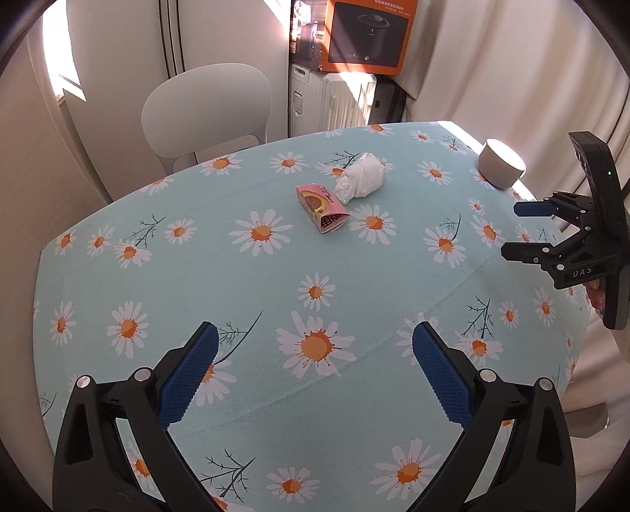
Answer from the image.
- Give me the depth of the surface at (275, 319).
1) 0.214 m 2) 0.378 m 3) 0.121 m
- 1
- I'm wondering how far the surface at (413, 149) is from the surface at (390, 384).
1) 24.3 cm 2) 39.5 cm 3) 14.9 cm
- 2
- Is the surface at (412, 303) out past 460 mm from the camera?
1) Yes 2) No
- 2
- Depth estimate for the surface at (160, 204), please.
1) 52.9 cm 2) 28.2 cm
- 2
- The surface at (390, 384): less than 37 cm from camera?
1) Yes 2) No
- 1
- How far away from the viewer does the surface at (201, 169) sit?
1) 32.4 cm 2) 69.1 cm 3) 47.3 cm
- 1
